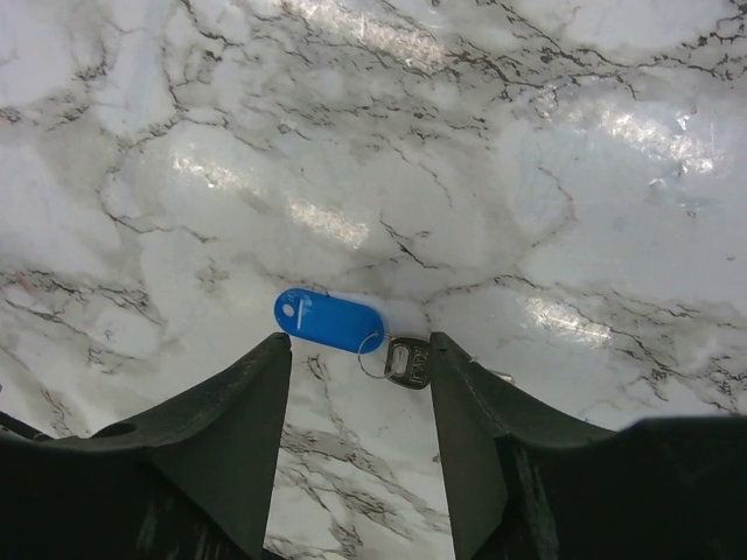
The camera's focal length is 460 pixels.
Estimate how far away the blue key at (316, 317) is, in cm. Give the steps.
Physical size ≈ 4.8 cm
Edges: (274, 307), (382, 334)
Size in the image = √((382 - 274)² + (334 - 307)²) = 111 px
Distance = focal length × physical size / size in the image = 460 × 4.8 / 111 = 19.9 cm
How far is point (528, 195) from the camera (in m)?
0.163
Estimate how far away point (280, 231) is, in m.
0.188
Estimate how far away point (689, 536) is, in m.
0.032
